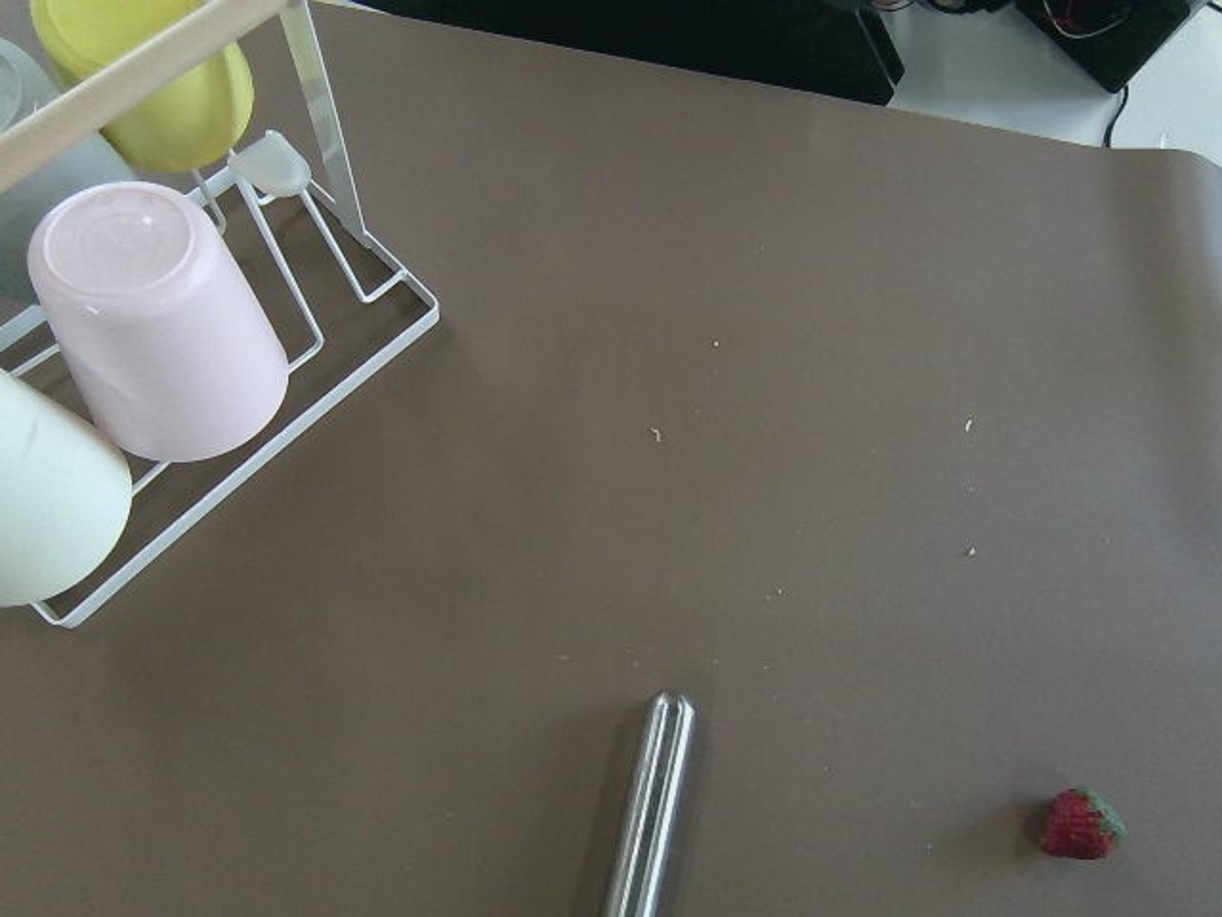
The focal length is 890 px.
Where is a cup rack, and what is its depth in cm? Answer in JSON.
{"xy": [65, 119], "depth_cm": 27.8}
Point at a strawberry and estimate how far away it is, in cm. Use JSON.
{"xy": [1083, 830], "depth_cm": 41.2}
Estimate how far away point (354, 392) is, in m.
0.447
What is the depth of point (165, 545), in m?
0.409
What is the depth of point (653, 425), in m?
0.465
